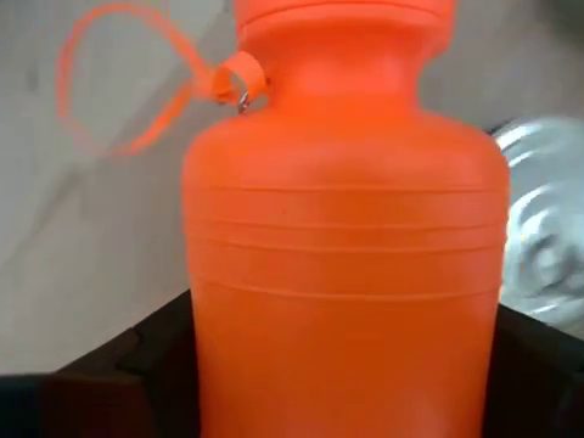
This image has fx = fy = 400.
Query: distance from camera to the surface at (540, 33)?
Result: I'd estimate 19.6 cm.
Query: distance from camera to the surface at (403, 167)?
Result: I'd estimate 6.3 cm.
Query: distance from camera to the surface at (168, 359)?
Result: I'd estimate 6.6 cm.
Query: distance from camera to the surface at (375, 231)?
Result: I'd estimate 6.4 cm.
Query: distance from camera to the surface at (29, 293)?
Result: I'd estimate 17.1 cm.
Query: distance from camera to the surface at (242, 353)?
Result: I'd estimate 7.0 cm.
